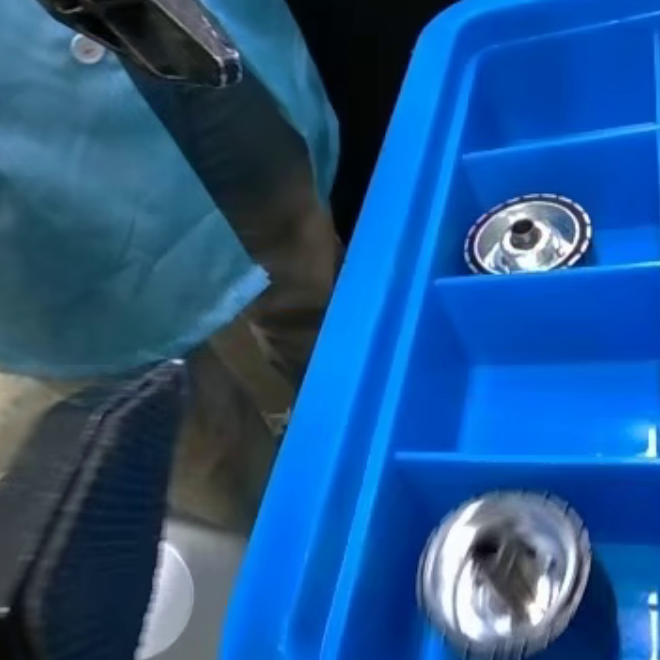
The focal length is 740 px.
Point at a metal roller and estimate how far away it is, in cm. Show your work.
Position in the image: (508, 572)
Edge pixels: (441, 632), (573, 512)
Apparent span = sqrt((573 - 441)^2 + (632 - 512)^2) = 178 px
Real span: about 3.5 cm
Distance from the camera = focal length * real span / apparent span = 740 * 3.5 / 178 = 14.6 cm
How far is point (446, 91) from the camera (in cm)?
22.4
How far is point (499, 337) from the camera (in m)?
0.192
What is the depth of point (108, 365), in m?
0.618
